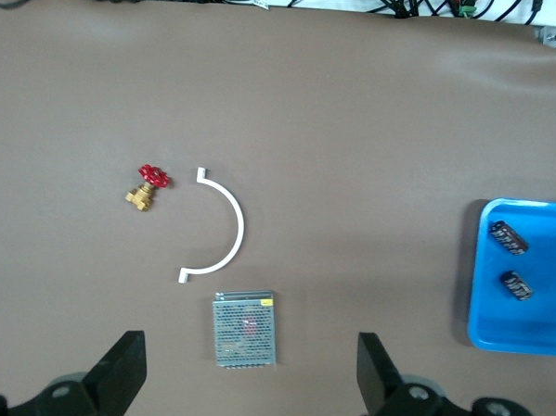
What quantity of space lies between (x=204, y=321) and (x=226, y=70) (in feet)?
1.434

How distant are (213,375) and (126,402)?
0.544 meters

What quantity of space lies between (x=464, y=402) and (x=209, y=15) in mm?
824

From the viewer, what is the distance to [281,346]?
0.629 meters

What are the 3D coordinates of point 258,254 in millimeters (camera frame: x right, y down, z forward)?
(-34, 81, 627)

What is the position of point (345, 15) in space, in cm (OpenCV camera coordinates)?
(11.8, -33.6, 63.1)

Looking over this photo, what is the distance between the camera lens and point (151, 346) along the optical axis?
621 mm

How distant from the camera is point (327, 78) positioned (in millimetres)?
630

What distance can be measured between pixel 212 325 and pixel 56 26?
58.1 cm

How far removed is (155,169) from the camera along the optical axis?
1.947 feet

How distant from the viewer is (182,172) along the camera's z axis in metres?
0.622

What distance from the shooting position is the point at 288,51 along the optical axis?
0.627m

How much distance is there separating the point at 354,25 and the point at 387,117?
0.170 m

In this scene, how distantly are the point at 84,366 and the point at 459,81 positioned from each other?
0.830m

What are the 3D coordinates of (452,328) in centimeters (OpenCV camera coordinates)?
(31.3, 21.7, 64.0)

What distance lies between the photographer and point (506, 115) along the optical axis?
2.105ft

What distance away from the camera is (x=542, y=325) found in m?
0.644

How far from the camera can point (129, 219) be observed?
2.029 ft
